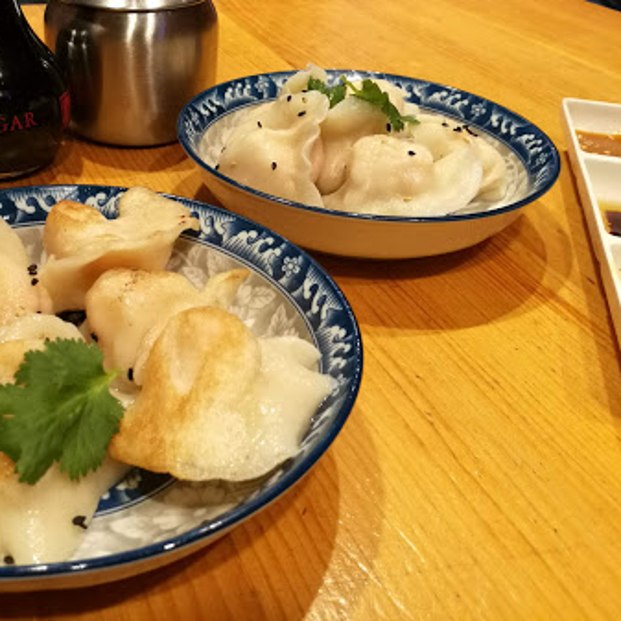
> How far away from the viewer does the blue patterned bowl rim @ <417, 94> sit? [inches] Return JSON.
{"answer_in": 20.9}
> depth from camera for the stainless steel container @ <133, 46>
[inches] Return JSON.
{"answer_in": 19.6}
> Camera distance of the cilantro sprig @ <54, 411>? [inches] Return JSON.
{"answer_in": 12.1}
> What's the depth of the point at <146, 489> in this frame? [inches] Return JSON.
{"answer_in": 12.7}
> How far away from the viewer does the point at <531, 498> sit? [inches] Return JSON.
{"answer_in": 13.3}
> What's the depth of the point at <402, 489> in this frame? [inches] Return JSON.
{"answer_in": 13.3}
